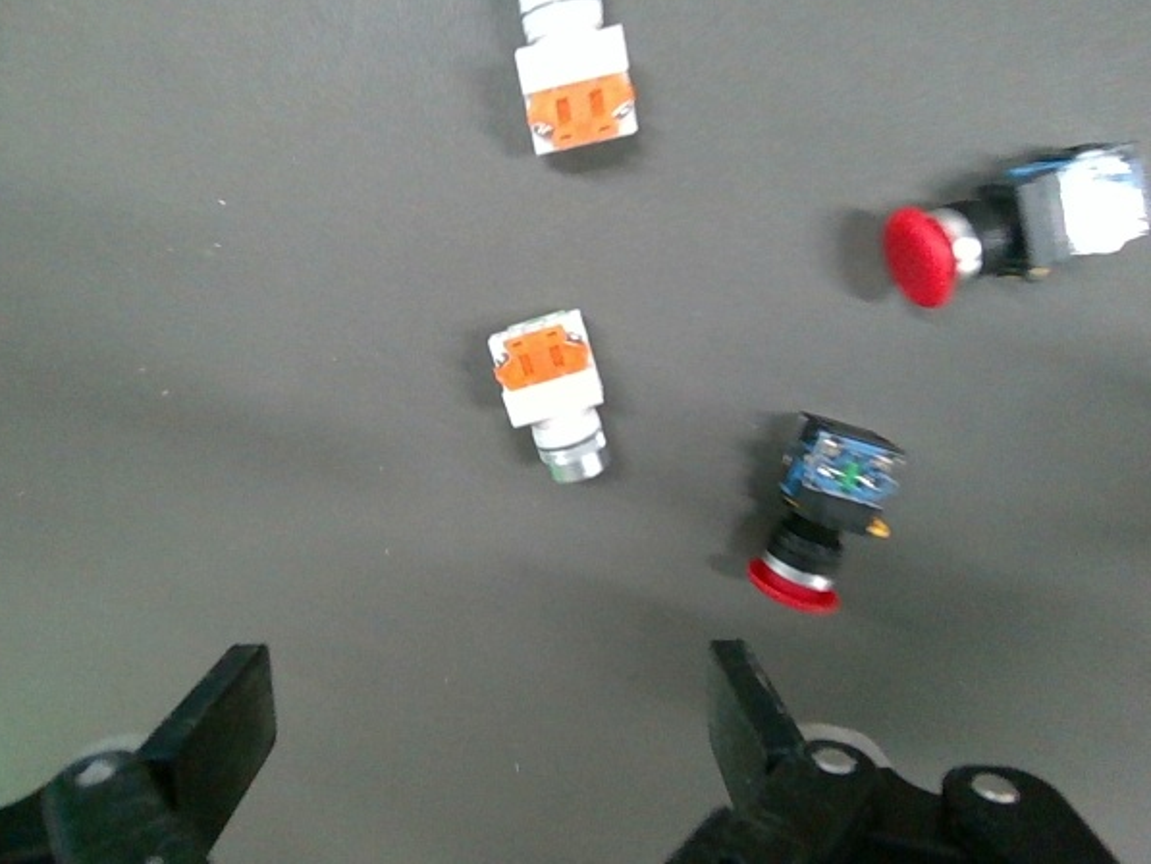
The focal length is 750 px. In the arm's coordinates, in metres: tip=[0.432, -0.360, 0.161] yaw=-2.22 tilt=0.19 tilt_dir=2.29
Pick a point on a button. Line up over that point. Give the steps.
Button: at (552, 388)
Spot straight below the gripper: (529, 450)
Offset right in the picture ≈ 0.011 m
Offset up in the picture ≈ 0.035 m
Picture right, in the arm's axes = (cos(yaw), sin(yaw)) = (cos(-2.22), sin(-2.22)) = (-0.605, -0.797)
Picture up, in the arm's axes = (-sin(yaw), cos(yaw)) = (0.797, -0.605)
Move = offset right * picture right + offset up * picture up = 0.011 * (-0.605, -0.797) + 0.035 * (0.797, -0.605) = (0.021, -0.030) m
Target = tip + move = (0.432, -0.360) + (0.021, -0.030) = (0.453, -0.390) m
Length of the move = sqrt(0.021^2 + (-0.030)^2) = 0.037 m
Lined up already (within 0.02 m)? 0.037 >= 0.02, so no
